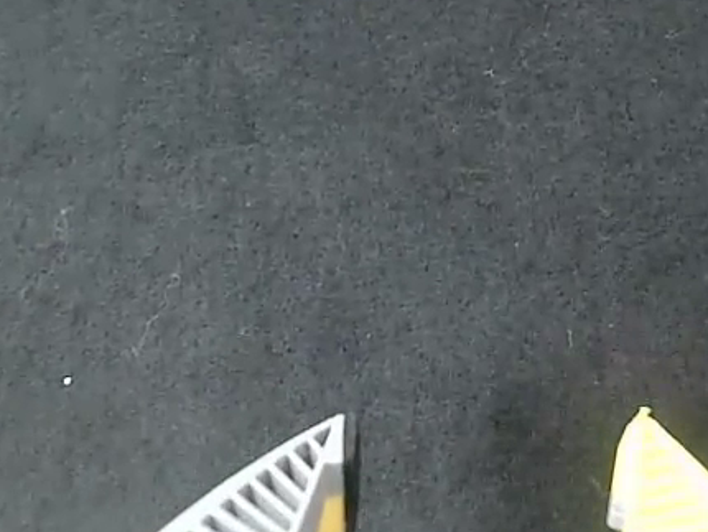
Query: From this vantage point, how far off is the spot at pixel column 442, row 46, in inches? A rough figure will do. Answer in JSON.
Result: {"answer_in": 9}
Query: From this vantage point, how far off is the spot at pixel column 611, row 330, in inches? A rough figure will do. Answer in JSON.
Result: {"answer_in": 7}
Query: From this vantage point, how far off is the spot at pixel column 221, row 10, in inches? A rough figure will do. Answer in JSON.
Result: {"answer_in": 10}
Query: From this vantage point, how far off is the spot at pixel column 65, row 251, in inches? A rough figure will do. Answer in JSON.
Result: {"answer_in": 10}
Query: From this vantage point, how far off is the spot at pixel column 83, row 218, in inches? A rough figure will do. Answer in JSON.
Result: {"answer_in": 10}
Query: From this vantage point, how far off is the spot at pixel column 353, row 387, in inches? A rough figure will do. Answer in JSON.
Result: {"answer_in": 7}
